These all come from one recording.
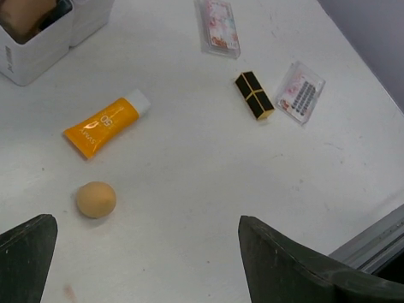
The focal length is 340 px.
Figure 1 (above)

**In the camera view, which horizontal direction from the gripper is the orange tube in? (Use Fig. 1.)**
left

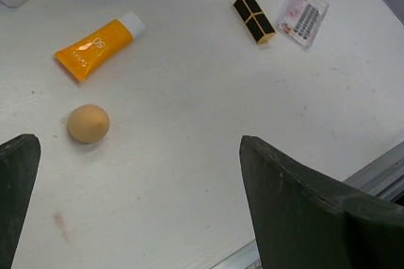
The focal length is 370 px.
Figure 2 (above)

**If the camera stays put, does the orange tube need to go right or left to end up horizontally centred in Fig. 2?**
right

